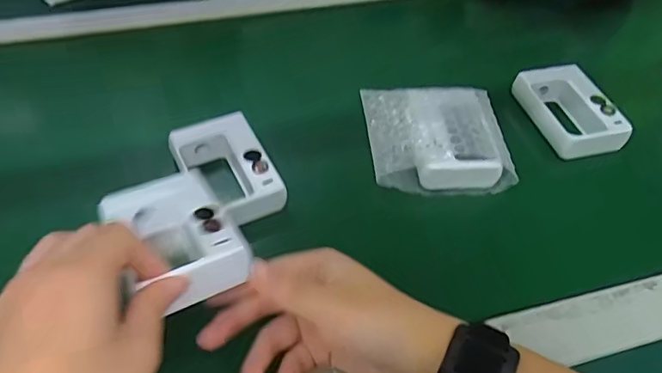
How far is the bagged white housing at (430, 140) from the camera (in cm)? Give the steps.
Edges: (369, 140), (505, 141)
Physical size ≈ 11.7 cm
Size in the image = √((505 - 369)² + (141 - 140)²) = 136 px
Focal length ≈ 520 px
Depth = focal length × physical size / size in the image = 520 × 11.7 / 136 = 44.7 cm
